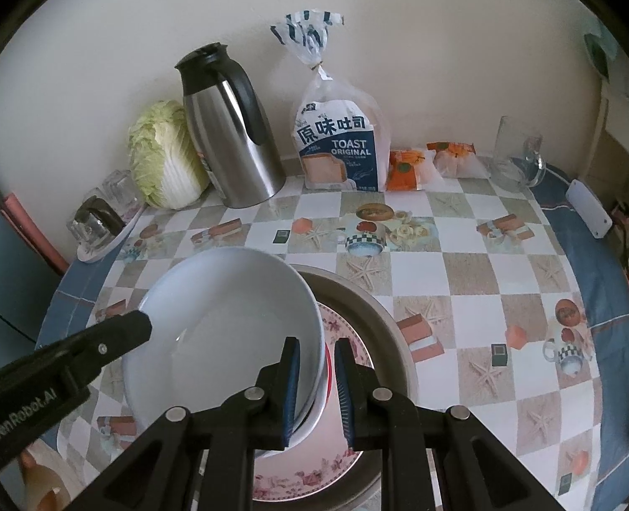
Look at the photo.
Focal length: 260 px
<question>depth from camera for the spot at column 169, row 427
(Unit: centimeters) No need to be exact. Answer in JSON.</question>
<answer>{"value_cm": 5}</answer>
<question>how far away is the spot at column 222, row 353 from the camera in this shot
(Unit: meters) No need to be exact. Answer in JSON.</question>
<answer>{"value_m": 0.14}</answer>
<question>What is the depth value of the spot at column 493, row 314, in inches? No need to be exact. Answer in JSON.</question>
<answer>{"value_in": 9}</answer>
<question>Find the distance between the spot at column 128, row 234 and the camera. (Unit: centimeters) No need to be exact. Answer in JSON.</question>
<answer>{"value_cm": 46}</answer>
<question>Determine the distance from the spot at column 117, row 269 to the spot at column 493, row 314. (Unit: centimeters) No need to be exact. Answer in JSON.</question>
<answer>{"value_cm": 61}</answer>
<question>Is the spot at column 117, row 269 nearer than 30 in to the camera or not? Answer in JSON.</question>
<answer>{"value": true}</answer>
